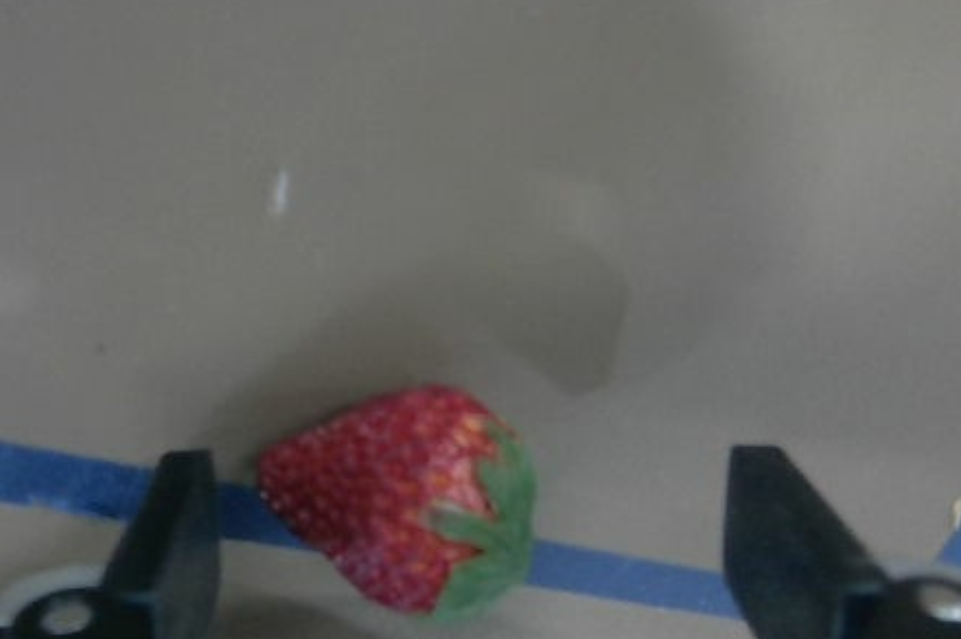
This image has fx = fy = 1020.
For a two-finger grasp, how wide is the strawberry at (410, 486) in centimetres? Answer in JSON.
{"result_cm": 3.0}
